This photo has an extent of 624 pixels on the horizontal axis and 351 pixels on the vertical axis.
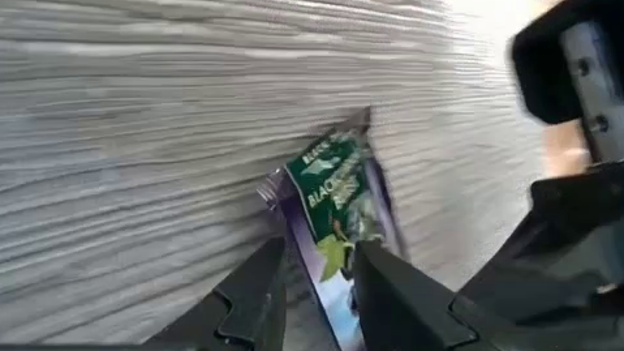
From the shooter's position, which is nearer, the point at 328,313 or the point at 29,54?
the point at 29,54

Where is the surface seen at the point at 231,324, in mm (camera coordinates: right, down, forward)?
(-12, 22, 62)

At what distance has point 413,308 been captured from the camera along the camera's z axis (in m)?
0.071

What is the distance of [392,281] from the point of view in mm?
81

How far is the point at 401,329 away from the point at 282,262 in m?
0.027

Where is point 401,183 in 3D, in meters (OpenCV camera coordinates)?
(0.035, 0.003, 0.167)

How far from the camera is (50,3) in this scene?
0.266 feet

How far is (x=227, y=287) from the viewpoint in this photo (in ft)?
0.244

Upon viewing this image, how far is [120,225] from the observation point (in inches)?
3.45

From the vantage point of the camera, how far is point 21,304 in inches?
2.88

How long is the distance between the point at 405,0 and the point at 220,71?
103mm

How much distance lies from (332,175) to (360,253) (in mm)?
36

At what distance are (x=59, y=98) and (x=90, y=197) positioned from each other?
0.067 feet

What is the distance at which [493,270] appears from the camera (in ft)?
0.497

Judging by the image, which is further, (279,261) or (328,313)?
(328,313)

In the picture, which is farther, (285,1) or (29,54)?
(285,1)

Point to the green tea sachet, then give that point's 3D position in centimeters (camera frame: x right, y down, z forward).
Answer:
[334, 204], at (0.7, 0.9, 12.8)

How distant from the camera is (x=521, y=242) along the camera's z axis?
16.0cm
